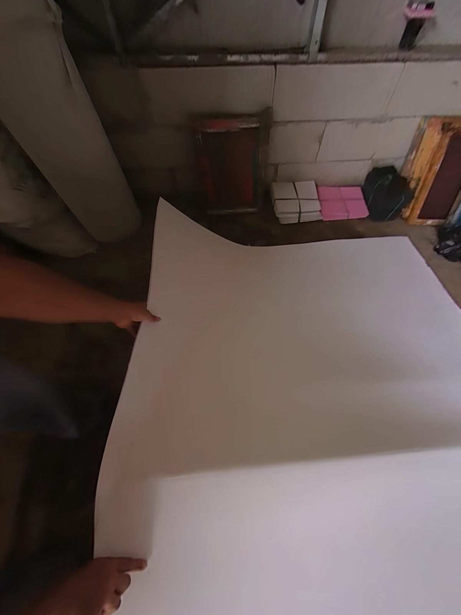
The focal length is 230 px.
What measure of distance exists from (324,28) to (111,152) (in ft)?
3.159

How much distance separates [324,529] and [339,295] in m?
0.868

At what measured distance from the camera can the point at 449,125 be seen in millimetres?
1055

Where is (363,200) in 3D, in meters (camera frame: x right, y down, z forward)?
(0.798, -0.625, 1.329)

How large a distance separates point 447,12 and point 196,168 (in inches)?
44.62

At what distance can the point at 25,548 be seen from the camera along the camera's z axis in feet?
2.077

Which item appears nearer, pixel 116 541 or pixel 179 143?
pixel 116 541

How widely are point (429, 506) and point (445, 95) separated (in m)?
1.723

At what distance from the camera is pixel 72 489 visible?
741mm

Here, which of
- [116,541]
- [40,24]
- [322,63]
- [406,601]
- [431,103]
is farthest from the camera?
[431,103]

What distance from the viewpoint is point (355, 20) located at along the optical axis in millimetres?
904

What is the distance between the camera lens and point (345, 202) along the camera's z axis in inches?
52.36

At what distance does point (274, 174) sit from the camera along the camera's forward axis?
1.302m

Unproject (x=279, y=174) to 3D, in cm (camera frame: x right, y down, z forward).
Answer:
(28.9, -75.4, 131.3)

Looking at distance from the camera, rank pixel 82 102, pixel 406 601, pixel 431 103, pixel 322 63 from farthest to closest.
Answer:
pixel 431 103 > pixel 322 63 > pixel 82 102 > pixel 406 601

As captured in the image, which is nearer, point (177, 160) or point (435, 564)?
point (435, 564)

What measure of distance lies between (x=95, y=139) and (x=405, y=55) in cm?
131.3

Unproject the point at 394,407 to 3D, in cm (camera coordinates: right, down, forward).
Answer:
(60.0, 36.6, 77.8)

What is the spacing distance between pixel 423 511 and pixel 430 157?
61.12 inches

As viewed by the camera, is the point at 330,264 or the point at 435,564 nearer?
the point at 435,564

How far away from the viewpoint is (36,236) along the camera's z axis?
1084mm

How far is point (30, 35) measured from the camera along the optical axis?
69.2cm

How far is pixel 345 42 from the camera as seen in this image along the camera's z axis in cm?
93.7
